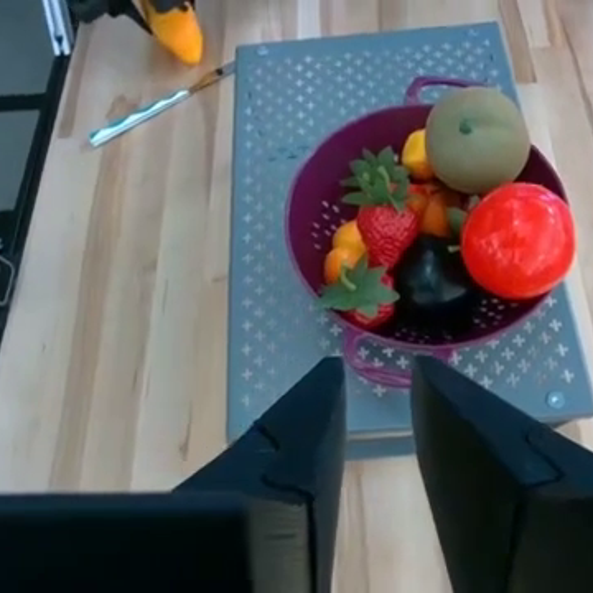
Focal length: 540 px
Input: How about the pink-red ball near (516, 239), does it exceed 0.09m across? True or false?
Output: false
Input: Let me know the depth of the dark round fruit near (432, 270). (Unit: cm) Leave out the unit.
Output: 27.8
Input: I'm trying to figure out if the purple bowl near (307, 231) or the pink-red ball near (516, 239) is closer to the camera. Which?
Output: pink-red ball
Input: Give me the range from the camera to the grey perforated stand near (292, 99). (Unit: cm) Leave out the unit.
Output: 41.3
